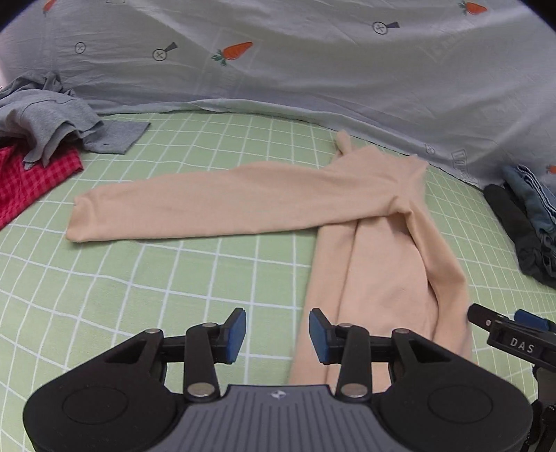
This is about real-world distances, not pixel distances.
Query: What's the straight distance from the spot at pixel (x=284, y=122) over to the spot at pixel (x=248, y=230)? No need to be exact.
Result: 28 cm
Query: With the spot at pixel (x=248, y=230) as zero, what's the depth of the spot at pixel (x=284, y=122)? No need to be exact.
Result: 18 cm
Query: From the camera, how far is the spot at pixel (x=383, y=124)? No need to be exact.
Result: 45 cm
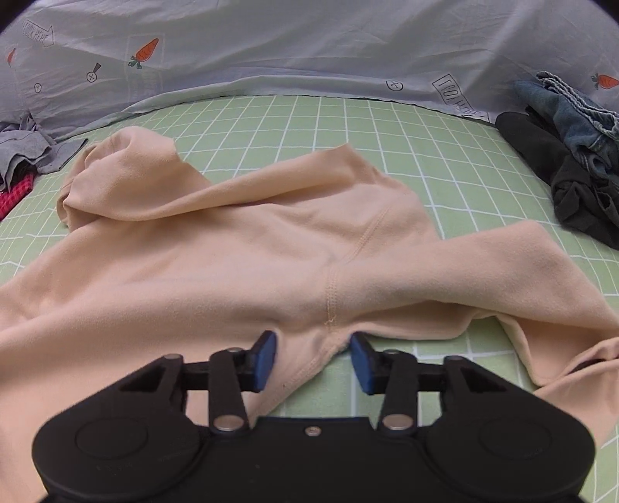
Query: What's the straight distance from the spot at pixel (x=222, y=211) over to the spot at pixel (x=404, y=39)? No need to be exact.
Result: 39 cm
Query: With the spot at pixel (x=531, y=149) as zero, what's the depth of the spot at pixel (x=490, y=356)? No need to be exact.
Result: -13 cm
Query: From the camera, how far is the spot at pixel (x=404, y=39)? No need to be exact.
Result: 33 cm
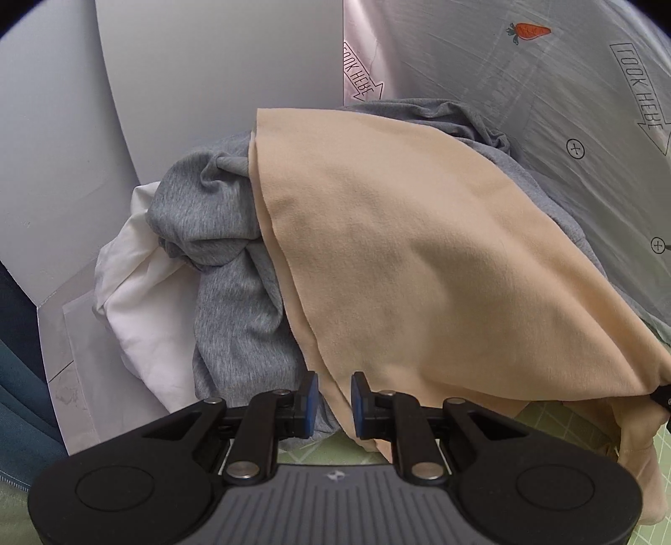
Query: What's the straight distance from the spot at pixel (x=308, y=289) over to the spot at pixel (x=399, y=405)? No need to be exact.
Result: 10 cm
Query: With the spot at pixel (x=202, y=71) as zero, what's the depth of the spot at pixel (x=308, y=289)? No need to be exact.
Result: -12 cm
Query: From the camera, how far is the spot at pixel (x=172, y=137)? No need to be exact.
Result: 33 cm
